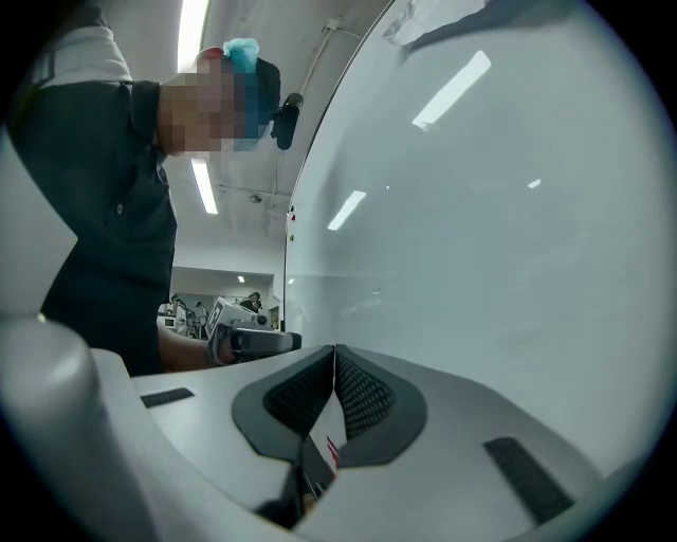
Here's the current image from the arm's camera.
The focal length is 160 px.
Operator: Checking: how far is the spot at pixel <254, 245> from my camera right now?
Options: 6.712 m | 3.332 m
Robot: 3.332 m
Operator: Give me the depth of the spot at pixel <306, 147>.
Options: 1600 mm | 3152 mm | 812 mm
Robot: 1600 mm
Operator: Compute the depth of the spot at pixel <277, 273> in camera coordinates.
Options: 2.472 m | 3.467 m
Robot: 3.467 m
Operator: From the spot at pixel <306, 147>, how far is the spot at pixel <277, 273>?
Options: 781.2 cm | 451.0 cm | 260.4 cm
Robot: 260.4 cm
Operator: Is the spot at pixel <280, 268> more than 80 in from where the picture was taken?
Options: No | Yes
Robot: Yes
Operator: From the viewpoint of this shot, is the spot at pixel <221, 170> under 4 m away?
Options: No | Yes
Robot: Yes
